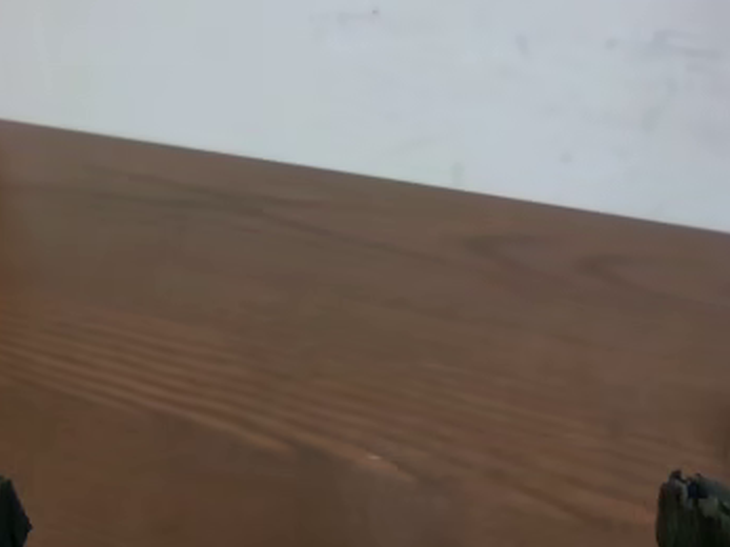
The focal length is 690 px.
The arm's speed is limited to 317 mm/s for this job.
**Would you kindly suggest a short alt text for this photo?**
Brown wood-grain surface against a whitish background

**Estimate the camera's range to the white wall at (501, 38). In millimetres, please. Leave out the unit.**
543

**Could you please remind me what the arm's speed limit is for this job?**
The arm's speed limit for this job is 317 mm/s.

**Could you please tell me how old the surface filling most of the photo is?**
I'm sorry, but I can't tell its age from the photo.

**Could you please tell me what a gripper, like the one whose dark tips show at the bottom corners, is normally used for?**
It is normally used for grasping and holding objects.

